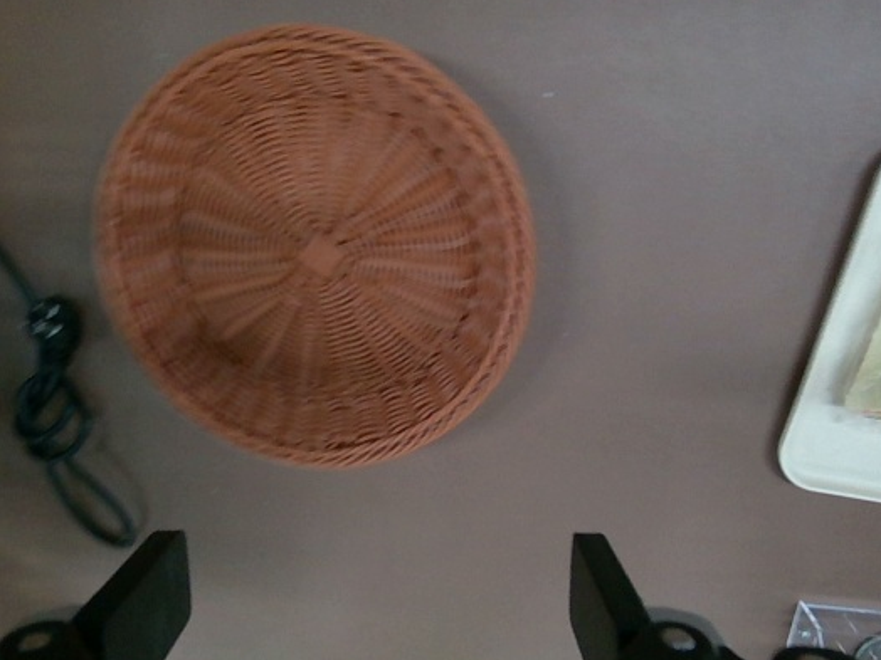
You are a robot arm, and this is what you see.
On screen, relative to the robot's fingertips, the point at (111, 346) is higher.
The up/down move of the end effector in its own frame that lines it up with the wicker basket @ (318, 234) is 7.2 cm up.
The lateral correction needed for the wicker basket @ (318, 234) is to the left.
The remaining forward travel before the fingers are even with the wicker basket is 31.6 cm.
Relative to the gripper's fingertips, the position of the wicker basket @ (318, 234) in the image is higher.
